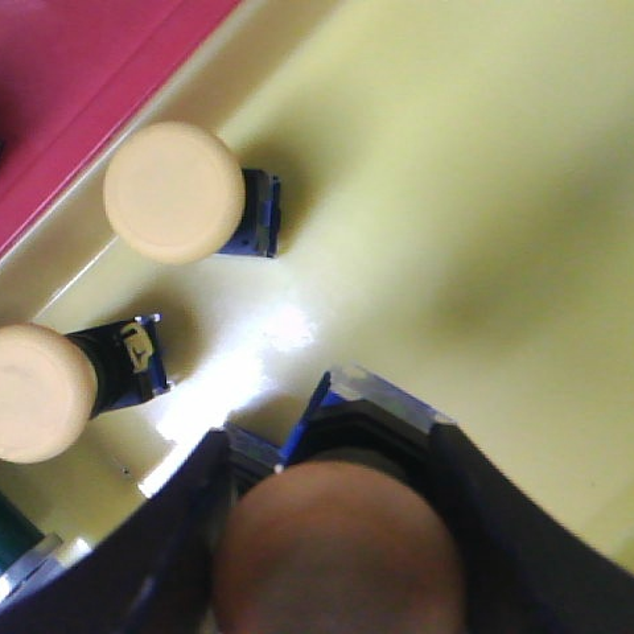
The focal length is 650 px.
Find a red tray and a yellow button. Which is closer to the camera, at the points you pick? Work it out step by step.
Red tray: at (54, 73), depth ≈ 25.3 cm
Yellow button: at (175, 197), depth ≈ 17.4 cm
Depths: 17.4 < 25.3
Closer: yellow button
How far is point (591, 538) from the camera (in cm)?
24.1
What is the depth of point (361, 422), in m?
0.125
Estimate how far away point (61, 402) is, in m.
0.179
